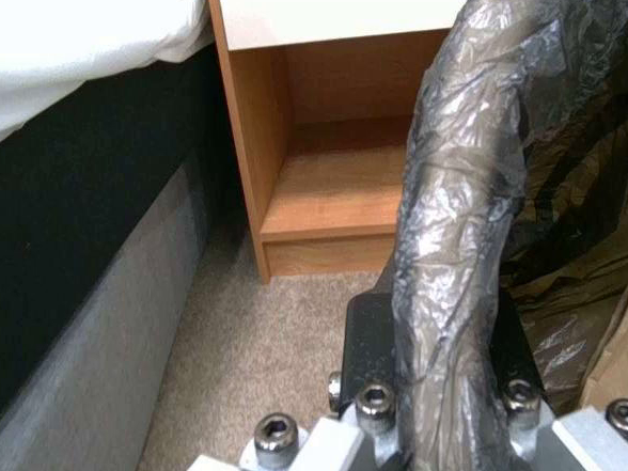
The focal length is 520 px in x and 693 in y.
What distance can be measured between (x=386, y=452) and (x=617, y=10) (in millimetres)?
104

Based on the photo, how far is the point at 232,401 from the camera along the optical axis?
64.3 centimetres

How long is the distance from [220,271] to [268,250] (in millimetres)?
91

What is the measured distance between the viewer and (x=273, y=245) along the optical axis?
0.776 m

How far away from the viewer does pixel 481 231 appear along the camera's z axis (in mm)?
105

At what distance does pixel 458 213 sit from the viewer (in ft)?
0.347

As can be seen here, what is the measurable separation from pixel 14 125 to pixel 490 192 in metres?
0.385

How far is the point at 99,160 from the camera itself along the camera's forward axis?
51.0 cm

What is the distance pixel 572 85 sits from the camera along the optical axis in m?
0.124

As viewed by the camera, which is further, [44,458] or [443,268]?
[44,458]

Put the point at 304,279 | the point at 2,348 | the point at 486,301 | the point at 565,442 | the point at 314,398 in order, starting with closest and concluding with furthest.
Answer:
the point at 565,442 < the point at 486,301 < the point at 2,348 < the point at 314,398 < the point at 304,279

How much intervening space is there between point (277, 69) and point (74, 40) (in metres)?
0.483

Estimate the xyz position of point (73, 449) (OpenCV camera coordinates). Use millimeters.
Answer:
(-203, 137, 468)

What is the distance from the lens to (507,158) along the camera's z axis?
0.357 ft

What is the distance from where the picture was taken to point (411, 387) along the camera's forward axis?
0.099m

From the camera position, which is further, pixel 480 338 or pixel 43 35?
pixel 43 35

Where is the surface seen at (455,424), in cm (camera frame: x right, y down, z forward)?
(2.6, 2.6, 9.2)

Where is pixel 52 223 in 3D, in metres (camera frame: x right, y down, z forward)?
(-0.210, -0.007, 0.451)

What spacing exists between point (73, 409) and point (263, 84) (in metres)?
0.455

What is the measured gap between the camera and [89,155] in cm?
49.4

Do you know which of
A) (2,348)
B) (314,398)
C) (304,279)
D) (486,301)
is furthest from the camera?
(304,279)

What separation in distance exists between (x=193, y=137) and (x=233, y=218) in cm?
21.4

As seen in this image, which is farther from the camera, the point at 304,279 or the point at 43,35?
the point at 304,279
